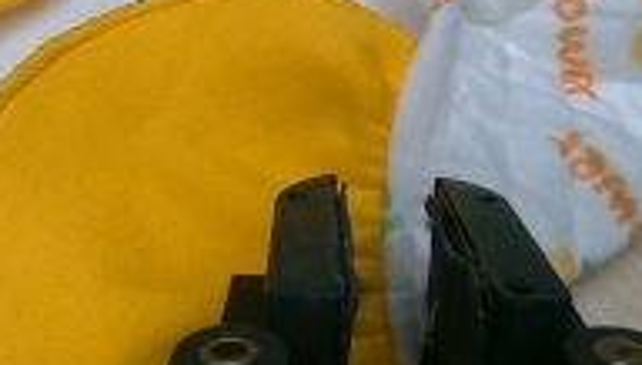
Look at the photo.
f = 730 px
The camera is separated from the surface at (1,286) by 8.8 centimetres.
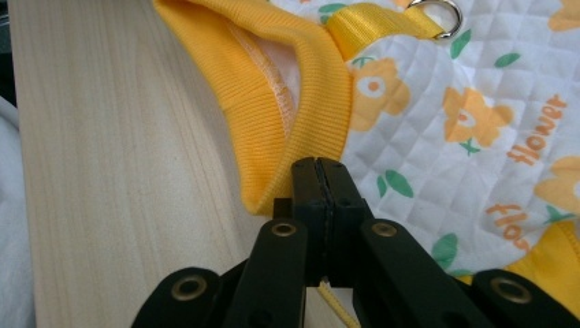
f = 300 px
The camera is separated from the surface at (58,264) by 12.6 centimetres.
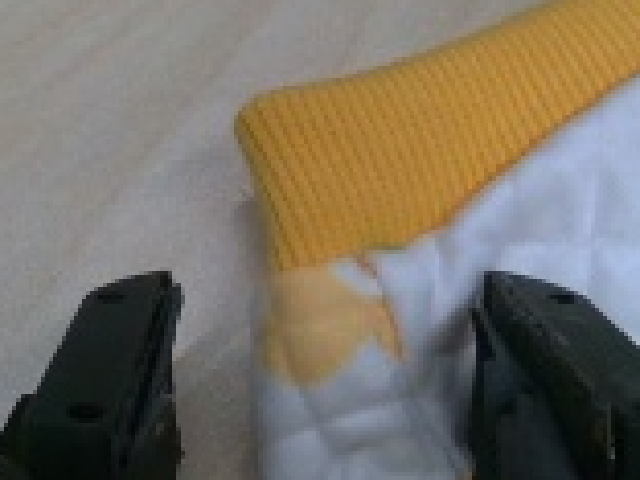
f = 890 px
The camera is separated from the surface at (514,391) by 8.4 centimetres.
